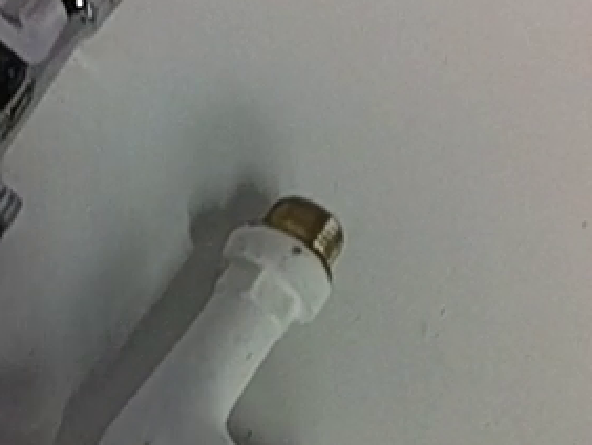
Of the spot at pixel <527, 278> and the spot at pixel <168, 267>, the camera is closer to the spot at pixel <168, 267>.
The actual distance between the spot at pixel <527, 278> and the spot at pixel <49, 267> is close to 6.7 inches.
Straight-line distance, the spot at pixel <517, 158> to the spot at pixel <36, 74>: 7.1 inches.
